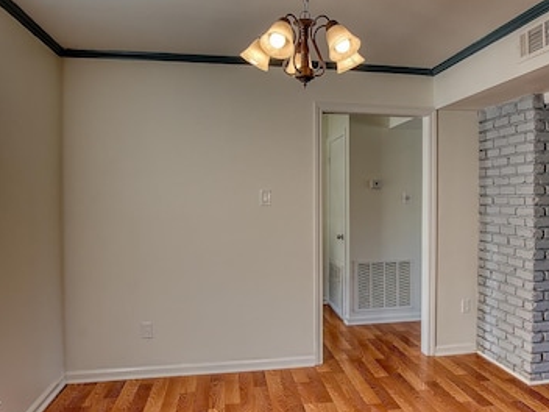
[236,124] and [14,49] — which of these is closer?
[14,49]

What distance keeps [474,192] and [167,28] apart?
8.61ft

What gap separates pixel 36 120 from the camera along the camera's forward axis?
114 inches

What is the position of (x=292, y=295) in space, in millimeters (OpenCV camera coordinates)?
(154, 690, 3462)

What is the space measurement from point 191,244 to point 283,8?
177cm

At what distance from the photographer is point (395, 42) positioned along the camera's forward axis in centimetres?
291

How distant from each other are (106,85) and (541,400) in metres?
3.63

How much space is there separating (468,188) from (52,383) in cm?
335

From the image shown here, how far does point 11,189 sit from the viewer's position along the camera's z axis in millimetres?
2578

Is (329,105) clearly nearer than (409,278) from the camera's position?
Yes

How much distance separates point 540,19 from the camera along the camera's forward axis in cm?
224

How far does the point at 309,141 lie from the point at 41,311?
2.10 meters

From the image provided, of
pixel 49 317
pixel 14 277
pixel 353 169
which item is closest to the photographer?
pixel 14 277

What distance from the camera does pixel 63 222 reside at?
3321 mm

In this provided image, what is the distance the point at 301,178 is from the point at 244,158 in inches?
18.1

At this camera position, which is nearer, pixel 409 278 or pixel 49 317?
pixel 49 317

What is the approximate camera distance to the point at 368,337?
4152mm

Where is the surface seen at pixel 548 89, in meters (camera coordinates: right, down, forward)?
(1.84, -0.78, 2.83)

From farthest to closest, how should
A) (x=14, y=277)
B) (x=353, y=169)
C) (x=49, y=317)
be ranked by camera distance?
(x=353, y=169) → (x=49, y=317) → (x=14, y=277)

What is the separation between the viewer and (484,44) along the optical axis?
2766 millimetres

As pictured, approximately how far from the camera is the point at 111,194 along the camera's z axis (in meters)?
3.35

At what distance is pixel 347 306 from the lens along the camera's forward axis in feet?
15.3

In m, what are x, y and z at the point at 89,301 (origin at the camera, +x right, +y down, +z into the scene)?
(-1.29, 0.68, 3.37)
